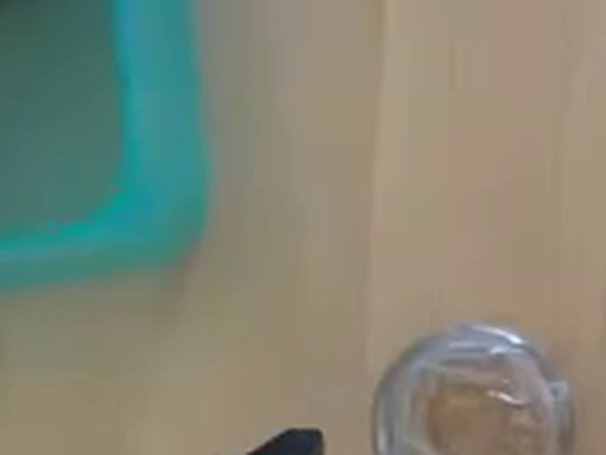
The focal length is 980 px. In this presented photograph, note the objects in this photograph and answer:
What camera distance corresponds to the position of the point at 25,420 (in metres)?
0.255

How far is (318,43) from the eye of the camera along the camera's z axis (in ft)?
0.850

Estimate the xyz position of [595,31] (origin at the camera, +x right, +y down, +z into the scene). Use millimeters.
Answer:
(74, -50, 243)

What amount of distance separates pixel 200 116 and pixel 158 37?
22 mm

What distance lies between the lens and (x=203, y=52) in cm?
26.6

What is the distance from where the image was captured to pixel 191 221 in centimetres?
25.3

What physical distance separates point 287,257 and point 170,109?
0.048 metres

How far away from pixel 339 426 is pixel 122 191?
8.2 centimetres

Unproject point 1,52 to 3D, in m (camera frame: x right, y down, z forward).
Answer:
(-0.078, -0.046, 0.278)

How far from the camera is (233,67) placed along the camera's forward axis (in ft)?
0.862

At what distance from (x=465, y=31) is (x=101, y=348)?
12.2cm

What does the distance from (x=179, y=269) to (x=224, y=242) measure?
0.013 metres

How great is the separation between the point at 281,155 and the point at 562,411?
0.106 m

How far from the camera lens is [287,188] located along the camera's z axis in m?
0.253

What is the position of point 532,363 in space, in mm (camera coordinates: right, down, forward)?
(43, 26, 180)

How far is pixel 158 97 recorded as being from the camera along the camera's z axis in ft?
0.842

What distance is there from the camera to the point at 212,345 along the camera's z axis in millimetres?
248

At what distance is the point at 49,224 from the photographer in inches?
10.40
